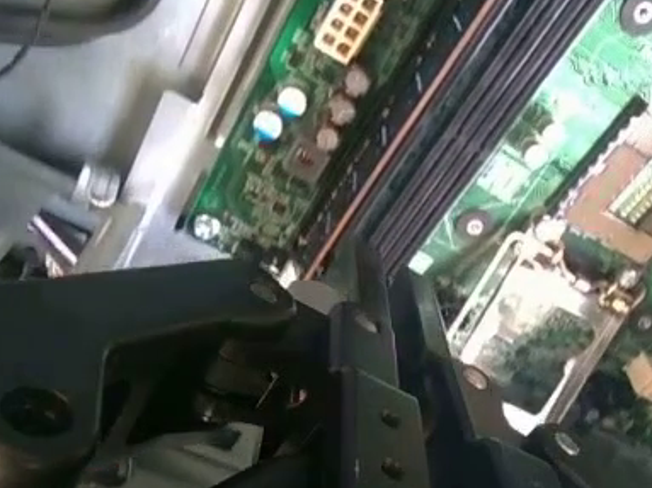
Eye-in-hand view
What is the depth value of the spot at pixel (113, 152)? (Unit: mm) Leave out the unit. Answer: 220
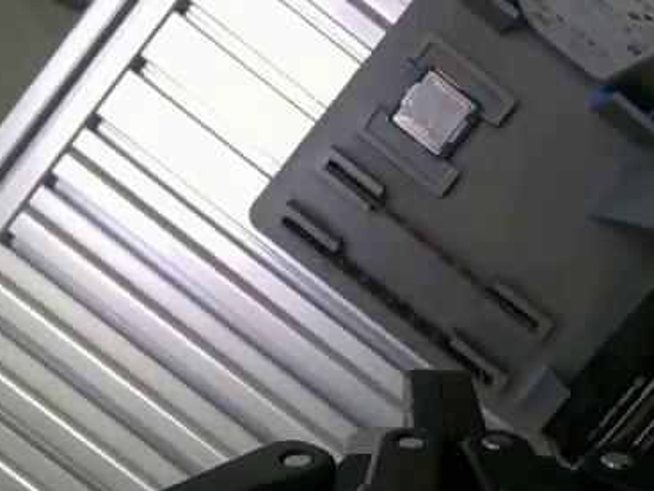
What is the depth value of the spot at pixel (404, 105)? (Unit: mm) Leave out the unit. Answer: 349
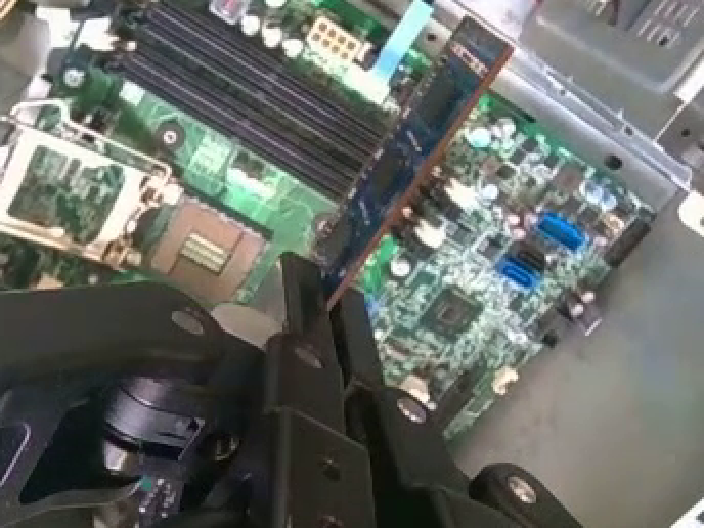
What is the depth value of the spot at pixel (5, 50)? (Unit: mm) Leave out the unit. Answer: 320
